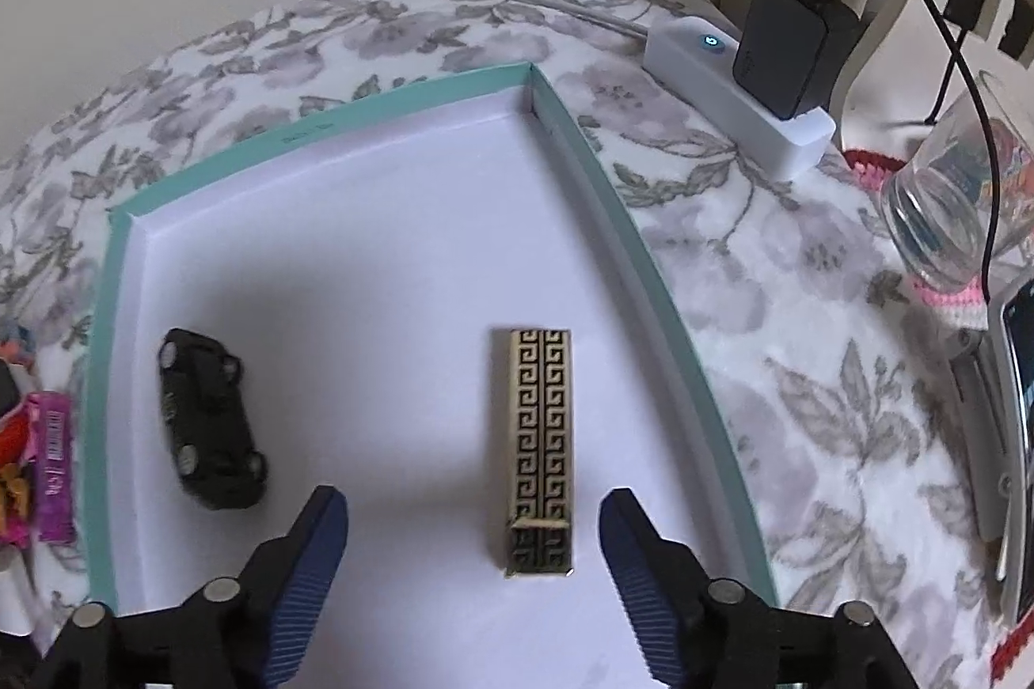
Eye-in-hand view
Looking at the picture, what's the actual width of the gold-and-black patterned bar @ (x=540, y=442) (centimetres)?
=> That'd be about 2.0 cm.
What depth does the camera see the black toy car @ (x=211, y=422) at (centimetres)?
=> The depth is 15.8 cm.
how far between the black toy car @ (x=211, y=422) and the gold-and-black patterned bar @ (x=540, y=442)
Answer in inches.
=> They're about 4.6 in apart.
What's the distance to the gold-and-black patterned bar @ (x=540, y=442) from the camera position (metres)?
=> Estimated at 0.150 m.
